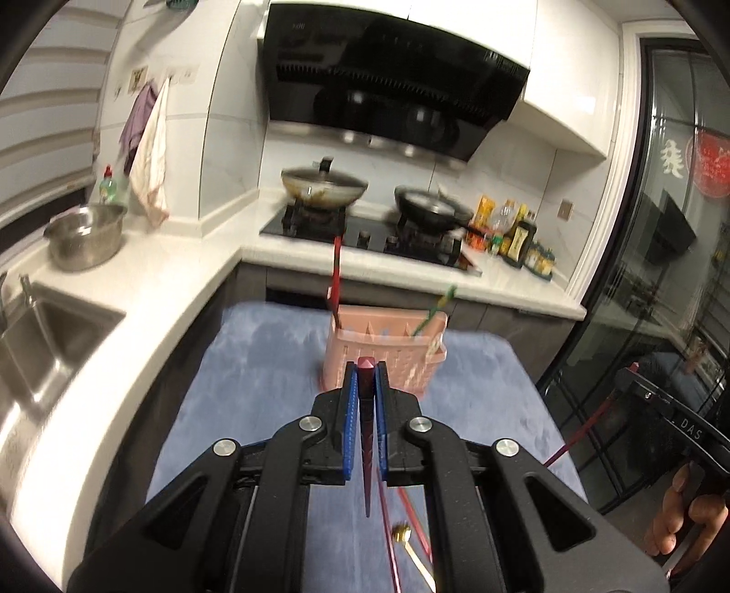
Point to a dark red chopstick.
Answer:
[366,438]

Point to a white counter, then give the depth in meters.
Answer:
(151, 292), 0.450 meters

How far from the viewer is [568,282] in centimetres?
104.4

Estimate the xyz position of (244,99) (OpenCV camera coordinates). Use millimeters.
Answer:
(-410, -666, 712)

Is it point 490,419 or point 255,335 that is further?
point 255,335

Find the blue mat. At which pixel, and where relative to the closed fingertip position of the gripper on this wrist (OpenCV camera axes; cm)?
(256, 365), offset (-19.3, 8.7, 32.8)

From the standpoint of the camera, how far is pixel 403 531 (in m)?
0.254

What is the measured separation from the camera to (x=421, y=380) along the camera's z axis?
1.468ft

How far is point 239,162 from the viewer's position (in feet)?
2.854

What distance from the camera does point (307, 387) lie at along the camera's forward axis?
447mm

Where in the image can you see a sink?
(41, 338)

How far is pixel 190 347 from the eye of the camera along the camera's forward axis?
50.1 cm

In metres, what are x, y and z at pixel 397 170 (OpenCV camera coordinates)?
(0.143, -0.575, 1.194)

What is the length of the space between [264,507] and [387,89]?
1146 mm

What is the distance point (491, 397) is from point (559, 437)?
18.6 cm

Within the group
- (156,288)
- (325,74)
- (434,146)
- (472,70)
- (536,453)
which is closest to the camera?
(536,453)

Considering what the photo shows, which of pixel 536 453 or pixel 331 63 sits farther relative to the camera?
pixel 331 63

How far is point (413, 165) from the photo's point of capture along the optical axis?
118.3 centimetres

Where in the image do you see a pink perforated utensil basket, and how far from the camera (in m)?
(388, 351), 0.387 m

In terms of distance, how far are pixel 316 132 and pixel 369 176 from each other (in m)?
0.320

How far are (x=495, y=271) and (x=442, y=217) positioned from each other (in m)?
0.321

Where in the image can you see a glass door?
[675,274]

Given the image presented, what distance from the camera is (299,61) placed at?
67.0 cm
